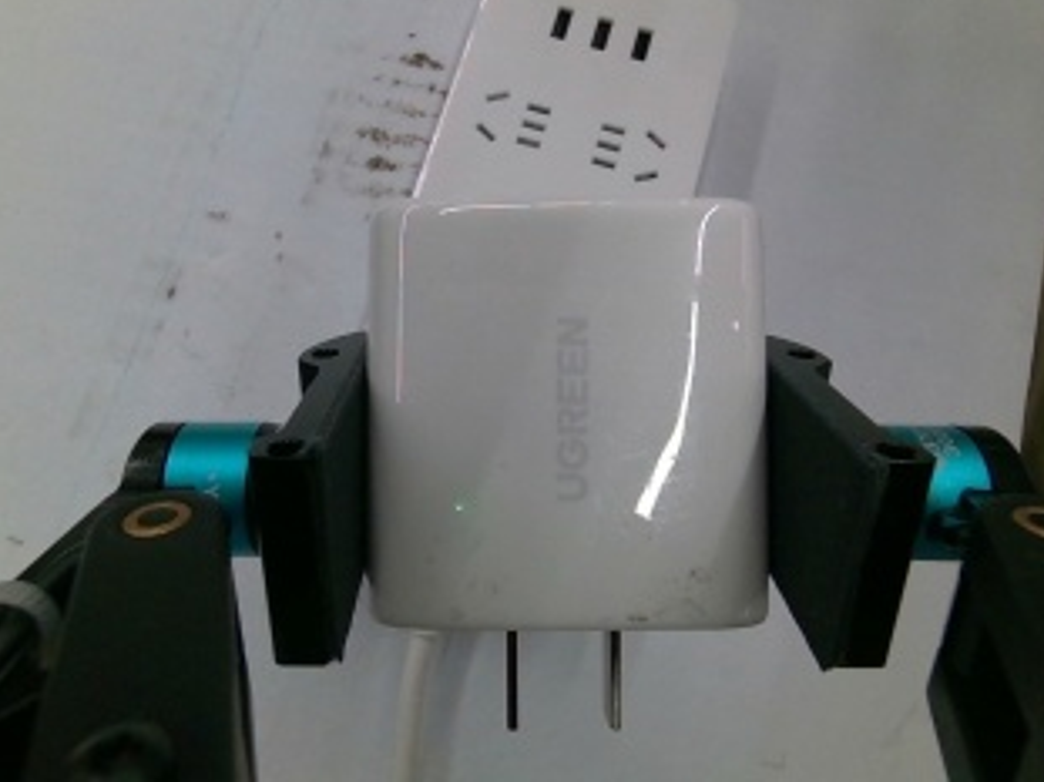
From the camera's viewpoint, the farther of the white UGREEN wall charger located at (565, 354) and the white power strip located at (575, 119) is the white power strip.
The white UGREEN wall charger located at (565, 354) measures 5 centimetres across.
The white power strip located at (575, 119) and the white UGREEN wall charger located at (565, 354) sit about 17 centimetres from each other.
